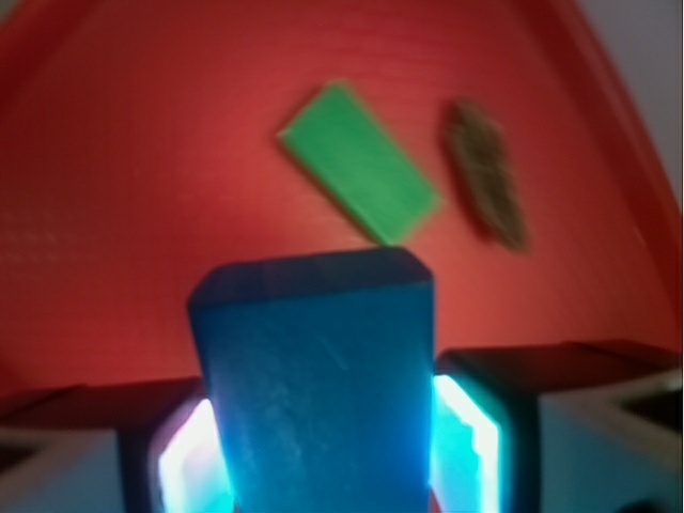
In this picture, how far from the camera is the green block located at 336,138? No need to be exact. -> 0.12 meters.
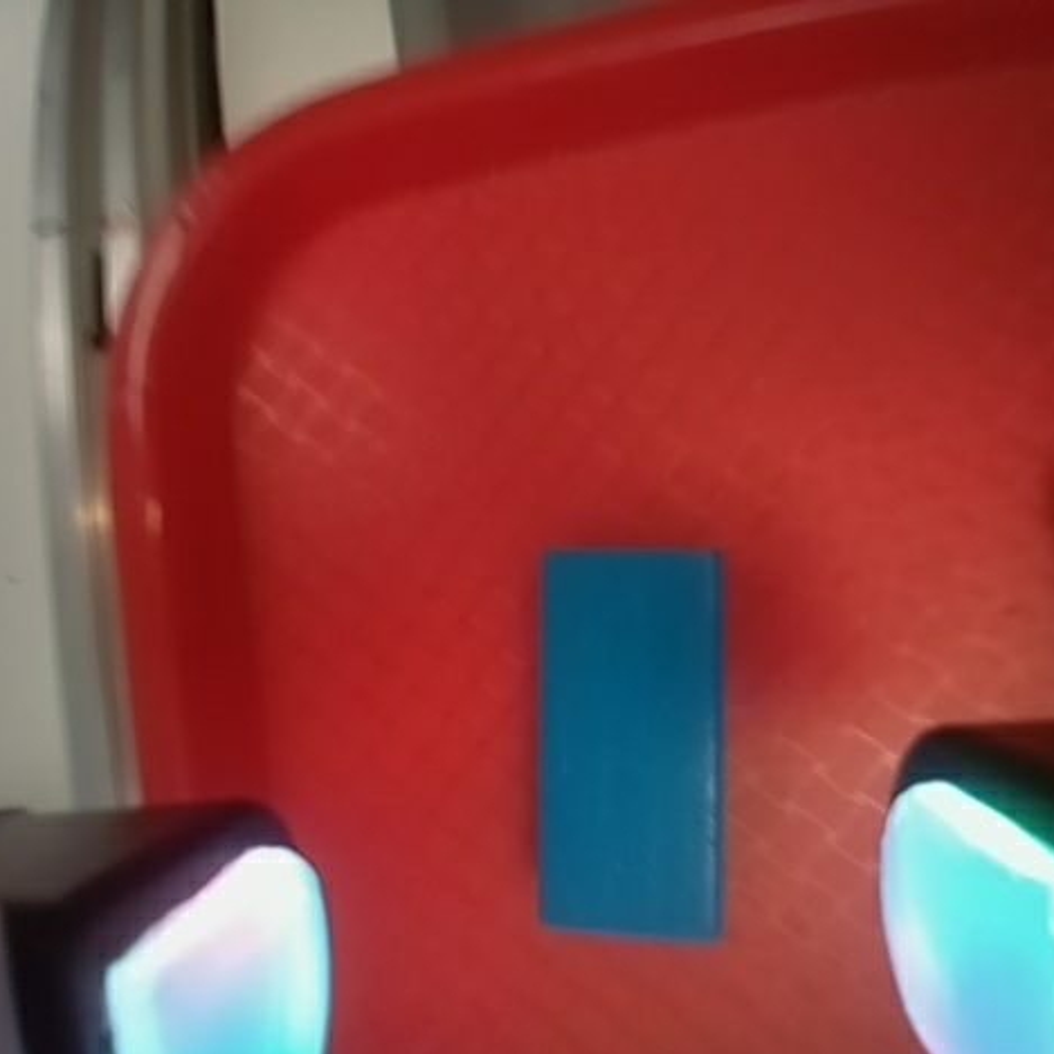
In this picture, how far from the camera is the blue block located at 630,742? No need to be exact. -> 0.12 meters.
